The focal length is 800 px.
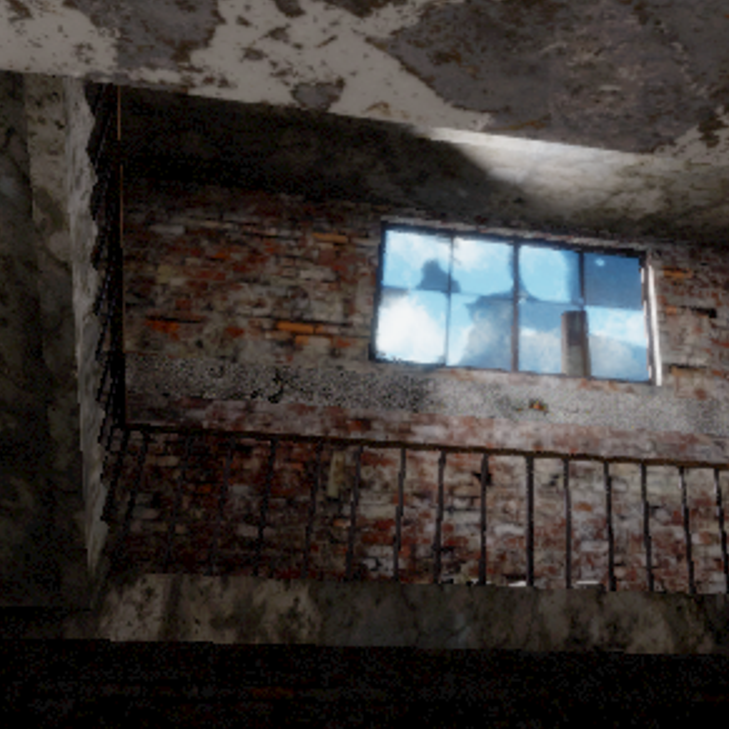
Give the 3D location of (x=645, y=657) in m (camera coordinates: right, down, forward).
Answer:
(2.16, 2.17, 6.26)

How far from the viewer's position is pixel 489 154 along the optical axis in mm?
6338

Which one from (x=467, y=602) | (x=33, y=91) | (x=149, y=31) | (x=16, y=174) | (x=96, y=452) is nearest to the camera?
(x=149, y=31)

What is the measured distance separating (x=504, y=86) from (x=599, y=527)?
185 inches

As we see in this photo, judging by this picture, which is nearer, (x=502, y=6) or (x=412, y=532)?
(x=502, y=6)

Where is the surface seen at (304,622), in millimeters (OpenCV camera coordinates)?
(-270, 1333, 4719)

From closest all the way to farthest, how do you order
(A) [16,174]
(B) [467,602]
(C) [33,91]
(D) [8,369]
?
(C) [33,91], (A) [16,174], (D) [8,369], (B) [467,602]

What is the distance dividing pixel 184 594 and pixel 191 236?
3.36m

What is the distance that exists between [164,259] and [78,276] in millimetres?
3659

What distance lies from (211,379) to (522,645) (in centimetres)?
325

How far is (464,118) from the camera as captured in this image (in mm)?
2872

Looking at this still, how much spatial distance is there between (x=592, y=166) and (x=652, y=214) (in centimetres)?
103

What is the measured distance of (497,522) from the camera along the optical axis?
6.52 meters

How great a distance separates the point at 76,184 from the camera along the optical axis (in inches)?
128

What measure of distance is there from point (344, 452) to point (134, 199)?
2868 millimetres

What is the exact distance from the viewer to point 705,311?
7.17 m

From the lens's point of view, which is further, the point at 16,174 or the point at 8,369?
the point at 8,369

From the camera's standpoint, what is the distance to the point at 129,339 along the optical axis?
269 inches

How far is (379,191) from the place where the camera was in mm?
7097

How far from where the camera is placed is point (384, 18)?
2.42 meters

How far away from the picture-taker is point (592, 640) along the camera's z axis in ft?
15.6

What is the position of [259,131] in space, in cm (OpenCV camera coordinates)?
(-82, -188, 639)

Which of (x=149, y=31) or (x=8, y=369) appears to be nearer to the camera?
(x=149, y=31)
